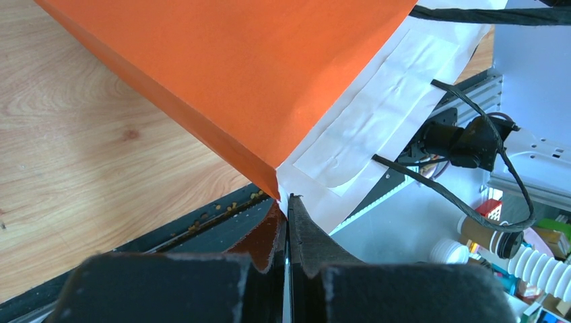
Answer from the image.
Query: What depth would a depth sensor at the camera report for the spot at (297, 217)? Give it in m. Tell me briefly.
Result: Roughly 0.108 metres.
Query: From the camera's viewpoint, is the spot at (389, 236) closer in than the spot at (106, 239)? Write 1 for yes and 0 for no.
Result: 0
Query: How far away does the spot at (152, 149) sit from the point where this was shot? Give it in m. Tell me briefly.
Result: Looks like 0.324 metres.
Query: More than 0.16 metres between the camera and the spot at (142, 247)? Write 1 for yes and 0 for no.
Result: 1
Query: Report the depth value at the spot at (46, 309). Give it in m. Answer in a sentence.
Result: Its depth is about 0.313 metres.
